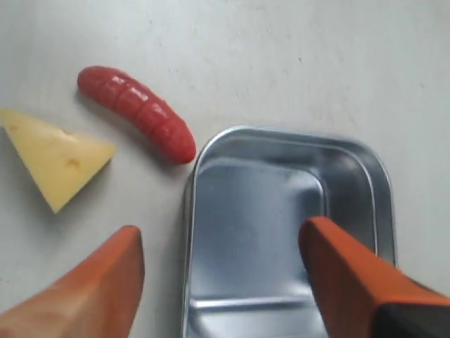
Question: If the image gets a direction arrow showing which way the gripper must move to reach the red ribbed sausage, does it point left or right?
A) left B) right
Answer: A

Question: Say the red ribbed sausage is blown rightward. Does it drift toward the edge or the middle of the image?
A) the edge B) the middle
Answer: B

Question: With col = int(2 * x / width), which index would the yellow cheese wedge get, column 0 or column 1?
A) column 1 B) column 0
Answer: B

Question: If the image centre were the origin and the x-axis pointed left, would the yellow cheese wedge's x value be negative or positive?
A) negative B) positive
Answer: B

